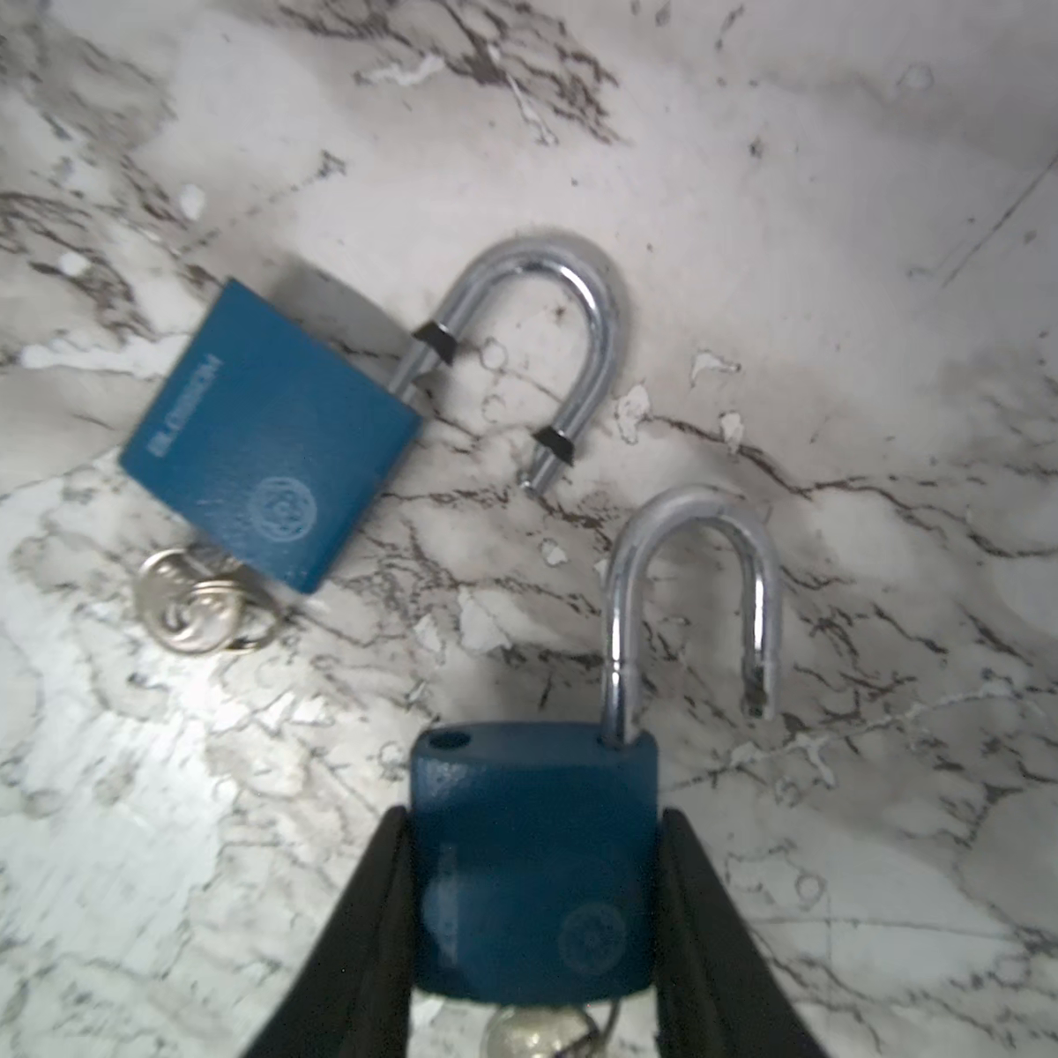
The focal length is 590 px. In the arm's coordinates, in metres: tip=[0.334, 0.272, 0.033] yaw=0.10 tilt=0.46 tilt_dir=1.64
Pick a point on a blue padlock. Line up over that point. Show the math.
Blue padlock: pixel (529, 879)
Where the gripper would land: (539, 845)
Error right in the image ≈ -0.002 m
Error up in the image ≈ 0.001 m
Image right, in the arm's axes = (cos(yaw), sin(yaw)) = (cos(0.10), sin(0.10)) = (0.995, 0.100)
Image up, in the arm's axes = (-sin(yaw), cos(yaw)) = (-0.100, 0.995)
Move = error right × image right + error up × image up = -0.002 × (0.995, 0.100) + 0.001 × (-0.100, 0.995) = (-0.002, 0.001) m
Target = tip + move = (0.334, 0.272) + (-0.002, 0.001) = (0.332, 0.273) m
Length of the move = √((-0.002)² + 0.001²) = 0.002 m
Lined up before the move (within 0.02 m)? 0.002 < 0.02, so yes
